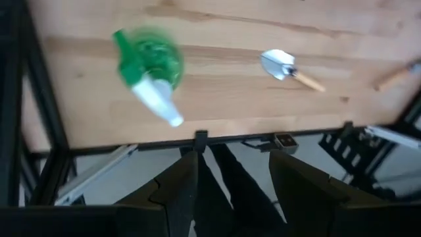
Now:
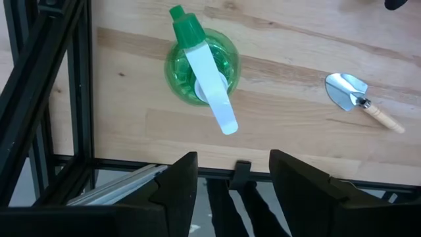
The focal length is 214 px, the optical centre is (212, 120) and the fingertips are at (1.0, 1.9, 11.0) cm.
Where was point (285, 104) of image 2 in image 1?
[230, 80]
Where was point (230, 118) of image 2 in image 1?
[174, 115]
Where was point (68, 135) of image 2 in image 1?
[40, 135]
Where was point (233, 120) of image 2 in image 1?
[177, 116]
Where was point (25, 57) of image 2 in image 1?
out of view
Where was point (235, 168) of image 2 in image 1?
[195, 137]
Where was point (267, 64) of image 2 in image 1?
[209, 50]
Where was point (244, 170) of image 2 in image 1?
[202, 137]
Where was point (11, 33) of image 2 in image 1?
out of view
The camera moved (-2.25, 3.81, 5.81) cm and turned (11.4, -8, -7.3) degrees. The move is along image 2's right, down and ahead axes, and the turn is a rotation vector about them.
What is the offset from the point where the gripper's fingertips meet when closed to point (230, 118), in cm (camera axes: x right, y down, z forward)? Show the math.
Match in image 1: (174, 115)
Lens distortion: small
Without the rotation = (174, 115) rotated by (-11.4, 8, 7.3) degrees = (202, 155)
Disparity in y = 155 − 118 = 37 px
Pixels from centre = 155 − 120 = 35 px
Depth = (focal length × move down − pixels from centre × move ahead) / disparity = (214 × 3.81 − 35 × 5.81) / 37 = (815.34 − 203.35) / 37 = 611.99 / 37 = 16.5 cm
Right of the camera = (x − centre x) × depth / focal length = (230 − 212) × 16.5 / 214 = 1.4 cm
Down from the camera = (y − centre y) × depth / focal length = (118 − 120) × 16.5 / 214 = -0.2 cm
Offset = (right, down, depth) − fingertips = (1.4, -0.2, 16.5) − (1.0, 1.9, 11.0) = (0.4, -2.1, 5.5) cm
Between the fingers? no
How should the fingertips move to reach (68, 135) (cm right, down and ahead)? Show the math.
Match in image 1: (40, 135)
Lens distortion: small
Without the rotation = (40, 135) rotated by (-11.4, 8, 7.3) degrees = (78, 156)
Disparity in y = 156 − 135 = 21 px
Pixels from centre = 156 − 120 = 36 px
Depth = (focal length × move down − pixels from centre × move ahead) / disparity = (214 × 3.81 − 36 × 5.81) / 21 = (815.34 − 209.16) / 21 = 606.18 / 21 = 28.9 cm
Right of the camera ≈ -19.6 cm
Down from the camera ≈ 2.1 cm
Offset = (right, down, depth) − fingertips = (-19.6, 2.1, 28.9) − (1.0, 1.9, 11.0) = (-20.6, 0.2, 17.9) cm
Between the fingers? no
